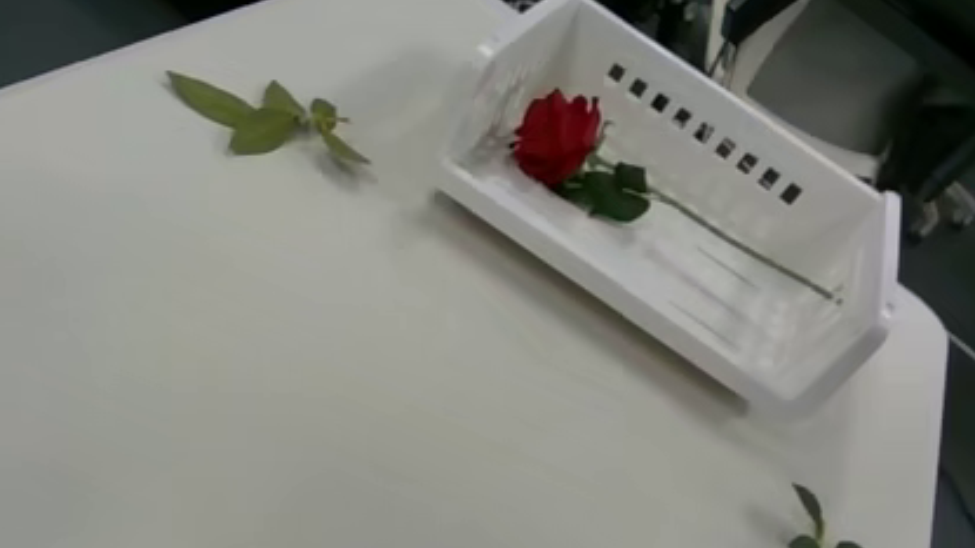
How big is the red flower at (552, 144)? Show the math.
Physical span ≈ 7.8 cm
Opposite edges: (535, 179), (576, 97)
Apparent span = √((576 - 535)² + (179 - 97)²) = 92 px
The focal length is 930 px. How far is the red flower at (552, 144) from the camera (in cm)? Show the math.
Depth = focal length · physical span / apparent span = 930 · 7.8 / 92 = 78.8 cm
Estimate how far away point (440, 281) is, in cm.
67.5
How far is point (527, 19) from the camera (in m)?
0.75
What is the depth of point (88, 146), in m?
0.61
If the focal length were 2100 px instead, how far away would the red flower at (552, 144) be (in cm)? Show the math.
Depth = focal length · physical span / apparent span = 2100 · 7.8 / 92 = 178.0 cm
